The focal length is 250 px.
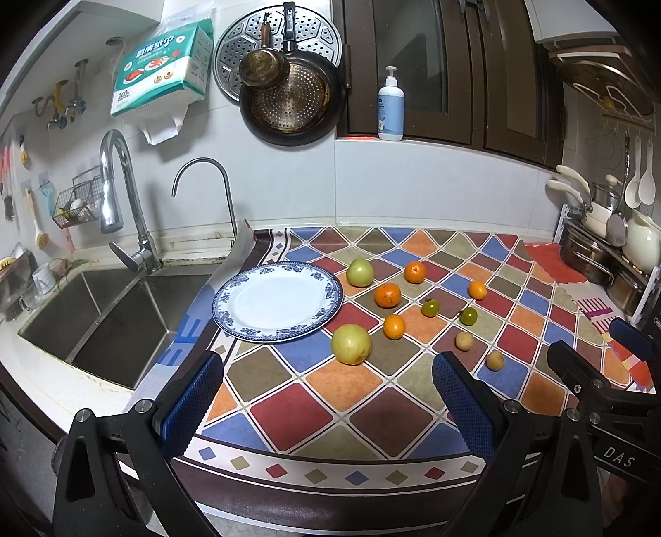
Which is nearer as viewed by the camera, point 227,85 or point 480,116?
point 227,85

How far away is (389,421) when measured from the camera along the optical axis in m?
0.234

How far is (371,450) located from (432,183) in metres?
0.563

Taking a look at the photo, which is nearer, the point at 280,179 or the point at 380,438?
the point at 380,438

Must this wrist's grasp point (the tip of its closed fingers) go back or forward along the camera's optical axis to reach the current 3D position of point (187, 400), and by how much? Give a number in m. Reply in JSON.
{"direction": "back", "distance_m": 0.060}

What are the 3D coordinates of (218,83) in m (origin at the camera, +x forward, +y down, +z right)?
(0.409, -0.451, -0.249)

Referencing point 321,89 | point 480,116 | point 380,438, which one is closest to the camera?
point 380,438

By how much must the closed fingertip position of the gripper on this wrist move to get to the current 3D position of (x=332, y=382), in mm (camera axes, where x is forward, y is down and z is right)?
(153, 85, 6)

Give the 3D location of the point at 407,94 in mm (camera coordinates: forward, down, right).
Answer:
(491, -470, 203)

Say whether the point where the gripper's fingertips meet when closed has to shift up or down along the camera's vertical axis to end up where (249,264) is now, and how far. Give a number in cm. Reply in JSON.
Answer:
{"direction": "up", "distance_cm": 7.0}

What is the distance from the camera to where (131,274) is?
56.7 cm

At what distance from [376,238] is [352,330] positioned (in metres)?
0.343

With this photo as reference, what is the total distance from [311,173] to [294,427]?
0.505m

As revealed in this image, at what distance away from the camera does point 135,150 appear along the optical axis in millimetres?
482

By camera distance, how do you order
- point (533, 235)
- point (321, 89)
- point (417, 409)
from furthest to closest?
point (533, 235) > point (321, 89) > point (417, 409)

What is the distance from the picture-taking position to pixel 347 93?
489mm

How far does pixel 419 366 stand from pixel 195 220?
62.7cm

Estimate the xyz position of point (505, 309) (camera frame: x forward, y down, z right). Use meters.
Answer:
(0.377, 0.051, 0.323)

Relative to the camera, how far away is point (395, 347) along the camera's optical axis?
0.327 meters

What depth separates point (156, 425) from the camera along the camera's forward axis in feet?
0.178

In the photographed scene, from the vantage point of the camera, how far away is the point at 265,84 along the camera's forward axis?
37.0cm

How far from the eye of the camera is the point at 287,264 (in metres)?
0.503

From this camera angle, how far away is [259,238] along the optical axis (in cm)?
60.3

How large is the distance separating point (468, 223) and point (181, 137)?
2.529 ft

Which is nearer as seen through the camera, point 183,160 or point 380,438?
point 380,438

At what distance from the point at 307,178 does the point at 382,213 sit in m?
0.197

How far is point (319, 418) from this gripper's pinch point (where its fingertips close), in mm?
158
